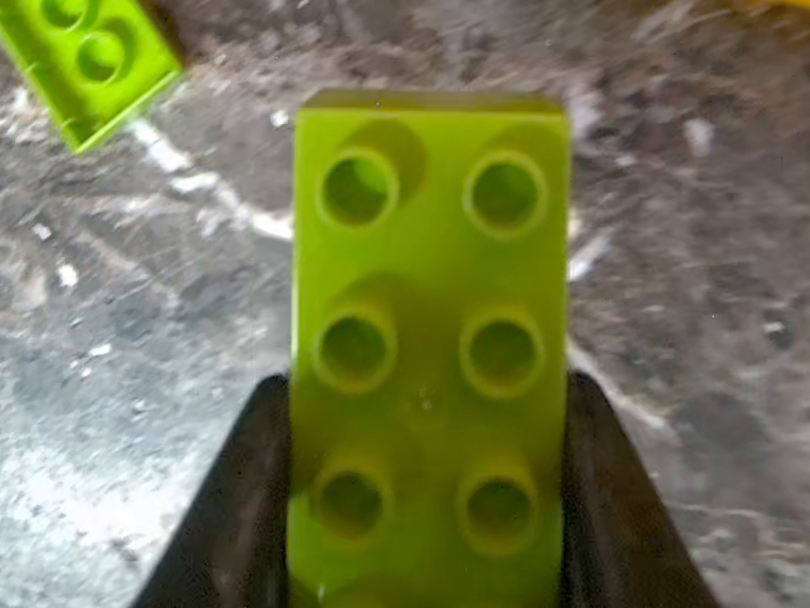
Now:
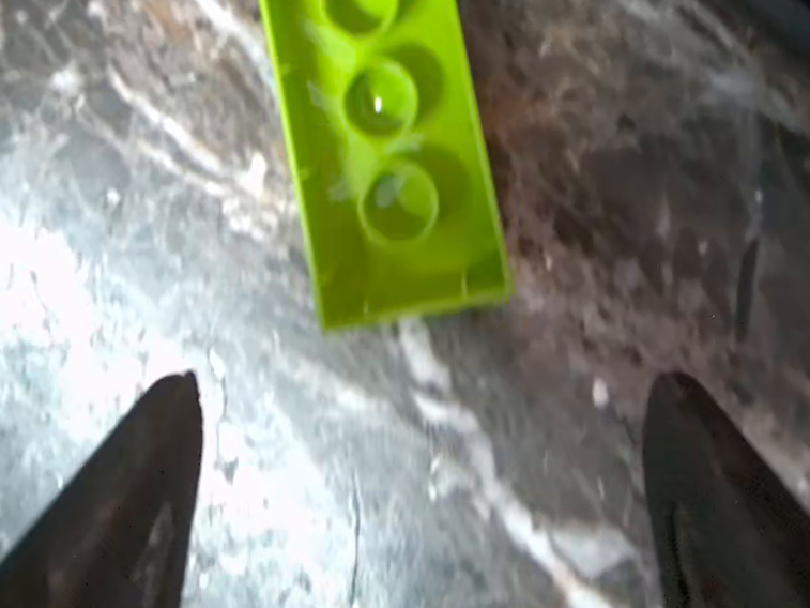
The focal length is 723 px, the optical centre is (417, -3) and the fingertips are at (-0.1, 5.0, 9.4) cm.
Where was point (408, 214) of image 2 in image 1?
[105, 65]
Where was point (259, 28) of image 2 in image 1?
out of view
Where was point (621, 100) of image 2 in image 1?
out of view
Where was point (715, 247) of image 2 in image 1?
out of view
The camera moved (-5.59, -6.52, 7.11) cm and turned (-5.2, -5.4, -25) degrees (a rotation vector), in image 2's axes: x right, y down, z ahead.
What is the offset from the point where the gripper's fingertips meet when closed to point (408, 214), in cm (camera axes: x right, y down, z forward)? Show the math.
In image 1: (105, 65)
Lens distortion: small
With the camera's turn undone = (105, 65) rotated by (5.2, 5.4, 25) degrees = (194, -119)
Parallax in y = -119 - 214 = -333 px
Pixels from centre = -119 - (-3) = -116 px
Depth = (focal length * move down - pixels from centre * move ahead) / parallax = (723 * (-6.52) - (-116) * 7.11) / (-333) = (-4713.96 - (-824.76)) / (-333) = -3889.2 / (-333) = 11.7 cm
Right of the camera ~ -0.2 cm
Down from the camera ~ 3.3 cm
Offset = (right, down, depth) - fingertips = (-0.2, 3.3, 11.7) - (-0.1, 5.0, 9.4) = (-0.1, -1.7, 2.3) cm
Is that point where the fingertips would close? no
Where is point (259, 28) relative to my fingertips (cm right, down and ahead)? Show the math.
In image 1: out of view, so can't triangulate
Estimated depth ~ 13.3 cm
Right of the camera = (x - centre x) * depth / focal length = (259 - 417) * 13.3 / 723 = -2.9 cm
Down from the camera = (y - centre y) * depth / focal length = (28 - (-3)) * 13.3 / 723 = 0.6 cm
Offset = (right, down, depth) - fingertips = (-2.9, 0.6, 13.3) - (-0.1, 5.0, 9.4) = (-2.8, -4.4, 3.9) cm
Is that point where the fingertips would close? no
